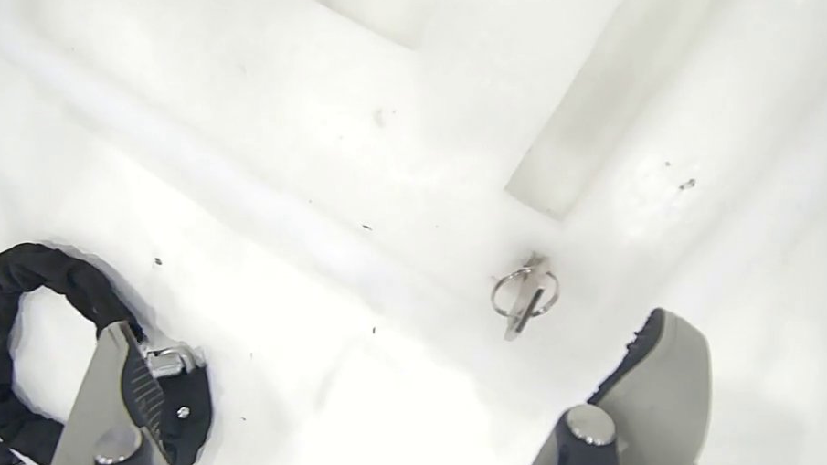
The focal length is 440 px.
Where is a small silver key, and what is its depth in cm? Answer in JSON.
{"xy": [523, 294], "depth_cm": 15.1}
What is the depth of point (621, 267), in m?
0.137
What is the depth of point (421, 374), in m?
0.217
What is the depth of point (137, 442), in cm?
8.3
